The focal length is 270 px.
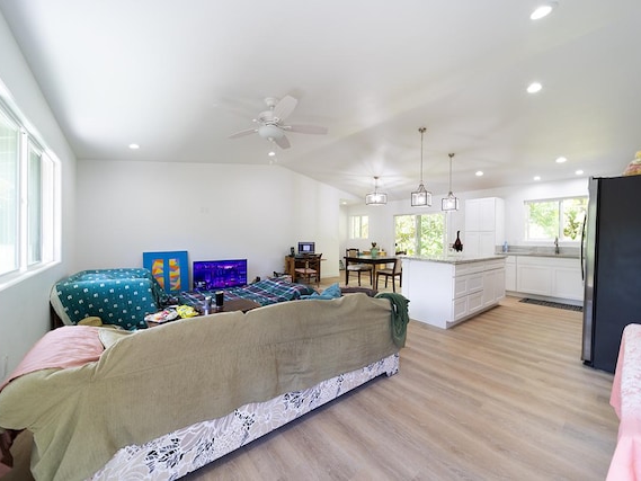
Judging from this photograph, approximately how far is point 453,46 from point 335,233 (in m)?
5.90

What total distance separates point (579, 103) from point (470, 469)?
13.1ft

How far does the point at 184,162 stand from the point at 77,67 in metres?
3.18

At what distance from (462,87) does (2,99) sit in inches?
160

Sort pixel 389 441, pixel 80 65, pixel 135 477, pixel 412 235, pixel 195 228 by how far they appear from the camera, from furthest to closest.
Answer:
pixel 412 235 → pixel 195 228 → pixel 80 65 → pixel 389 441 → pixel 135 477

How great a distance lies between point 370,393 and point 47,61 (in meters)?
3.77

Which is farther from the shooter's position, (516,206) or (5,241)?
(516,206)

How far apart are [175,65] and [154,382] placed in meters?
2.50

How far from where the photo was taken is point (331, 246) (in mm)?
7988

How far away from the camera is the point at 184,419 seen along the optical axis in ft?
4.48

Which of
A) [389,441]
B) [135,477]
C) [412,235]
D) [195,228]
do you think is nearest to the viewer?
[135,477]

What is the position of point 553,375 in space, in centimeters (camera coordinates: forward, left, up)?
(263, -218, -126)

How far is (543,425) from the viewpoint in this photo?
1.94 meters

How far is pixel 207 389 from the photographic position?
1.44 metres

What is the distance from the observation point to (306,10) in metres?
1.87

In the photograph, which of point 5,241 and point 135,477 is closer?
point 135,477

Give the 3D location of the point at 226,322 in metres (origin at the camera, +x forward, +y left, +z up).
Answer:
(1.54, 0.54, -0.47)

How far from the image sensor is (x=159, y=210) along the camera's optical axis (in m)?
5.16

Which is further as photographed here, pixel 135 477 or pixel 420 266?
pixel 420 266

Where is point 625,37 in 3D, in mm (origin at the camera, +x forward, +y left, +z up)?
(2379, -2561, 1707)

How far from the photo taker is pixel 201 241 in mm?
5519

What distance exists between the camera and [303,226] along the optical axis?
709 centimetres

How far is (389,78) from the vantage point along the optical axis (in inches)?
110
